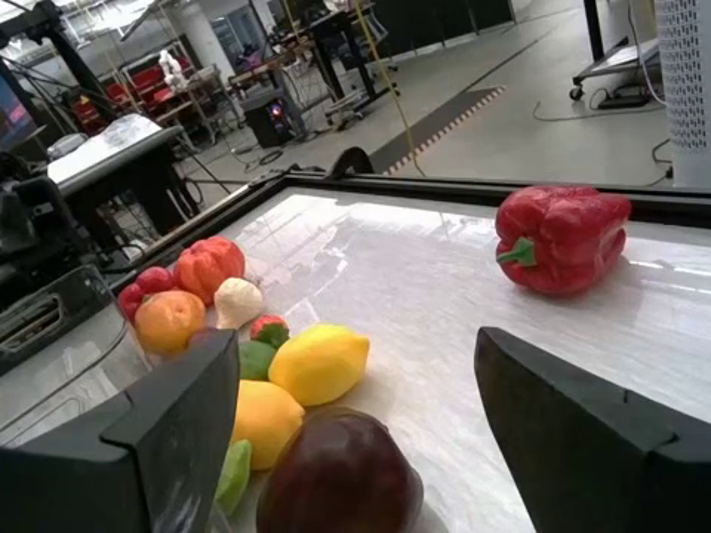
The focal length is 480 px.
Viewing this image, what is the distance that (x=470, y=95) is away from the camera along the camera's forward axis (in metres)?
4.365

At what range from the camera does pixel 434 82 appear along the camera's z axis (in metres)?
5.126

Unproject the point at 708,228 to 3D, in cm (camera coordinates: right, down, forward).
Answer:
(23.0, -2.5, 33.4)

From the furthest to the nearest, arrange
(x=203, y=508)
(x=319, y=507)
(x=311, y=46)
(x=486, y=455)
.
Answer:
(x=311, y=46), (x=486, y=455), (x=319, y=507), (x=203, y=508)

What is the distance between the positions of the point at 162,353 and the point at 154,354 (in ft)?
0.046

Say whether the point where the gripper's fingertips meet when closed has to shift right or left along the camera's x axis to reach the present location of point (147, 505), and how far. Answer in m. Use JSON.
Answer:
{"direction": "left", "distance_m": 0.028}

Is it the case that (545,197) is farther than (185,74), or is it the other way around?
(185,74)

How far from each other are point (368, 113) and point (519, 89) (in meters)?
1.724

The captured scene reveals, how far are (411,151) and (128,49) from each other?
3.210 m

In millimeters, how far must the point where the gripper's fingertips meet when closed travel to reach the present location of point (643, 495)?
59

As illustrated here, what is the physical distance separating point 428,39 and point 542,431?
6.642m

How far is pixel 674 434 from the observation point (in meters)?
0.065

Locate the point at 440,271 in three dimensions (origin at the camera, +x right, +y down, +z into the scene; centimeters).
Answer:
(7.1, 0.5, 41.7)

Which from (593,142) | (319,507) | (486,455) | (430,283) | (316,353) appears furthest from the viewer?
(593,142)

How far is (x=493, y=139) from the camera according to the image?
10.636ft

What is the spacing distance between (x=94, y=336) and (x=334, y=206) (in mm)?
357

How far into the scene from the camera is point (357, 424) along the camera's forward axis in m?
0.215

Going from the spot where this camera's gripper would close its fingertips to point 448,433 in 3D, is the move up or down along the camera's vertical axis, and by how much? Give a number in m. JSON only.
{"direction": "down", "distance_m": 0.073}

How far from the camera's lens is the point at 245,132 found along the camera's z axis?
5418 mm

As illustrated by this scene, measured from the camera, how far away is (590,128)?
9.190 ft

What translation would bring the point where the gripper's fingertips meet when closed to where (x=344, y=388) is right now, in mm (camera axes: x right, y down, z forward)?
(-9, 61, 207)

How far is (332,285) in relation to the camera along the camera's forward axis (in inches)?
18.58

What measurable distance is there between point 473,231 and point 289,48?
4.934 metres

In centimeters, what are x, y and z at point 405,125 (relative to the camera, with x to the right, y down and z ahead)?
(40.7, -118.5, 410.8)

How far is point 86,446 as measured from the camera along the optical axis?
0.056 metres

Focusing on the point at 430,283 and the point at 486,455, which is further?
the point at 430,283
